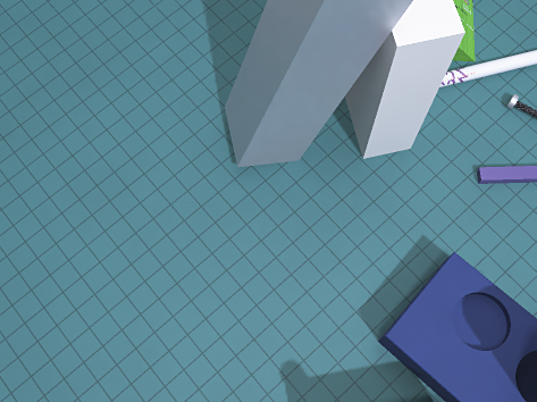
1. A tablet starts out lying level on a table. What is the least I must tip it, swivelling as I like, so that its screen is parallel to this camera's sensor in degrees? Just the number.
17
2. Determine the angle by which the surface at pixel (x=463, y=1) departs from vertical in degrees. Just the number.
40
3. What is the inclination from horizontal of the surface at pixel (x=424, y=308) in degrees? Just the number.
0
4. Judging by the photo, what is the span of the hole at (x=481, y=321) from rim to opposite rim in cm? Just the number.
3
